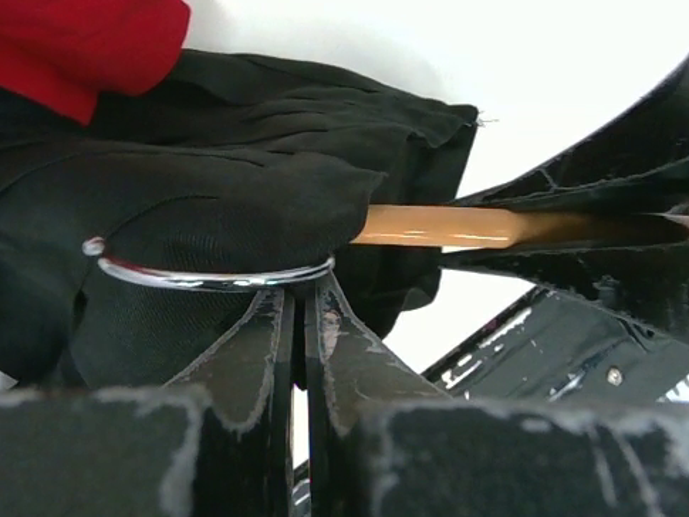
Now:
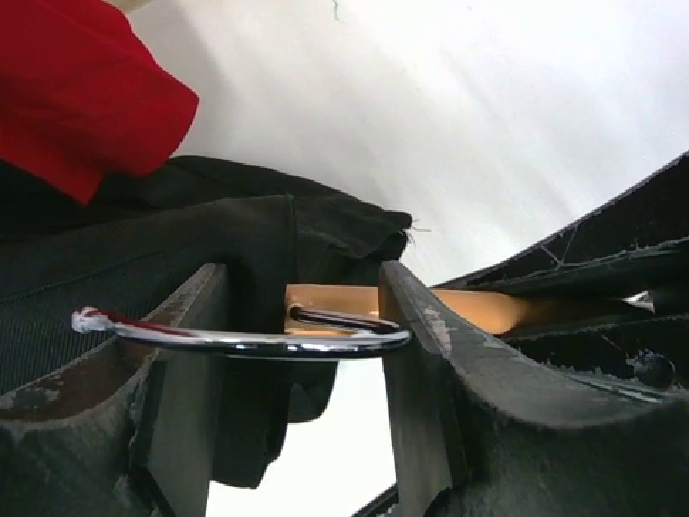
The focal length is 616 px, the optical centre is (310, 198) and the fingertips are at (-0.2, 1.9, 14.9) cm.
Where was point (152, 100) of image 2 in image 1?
[143, 13]
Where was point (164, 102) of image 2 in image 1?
[156, 15]
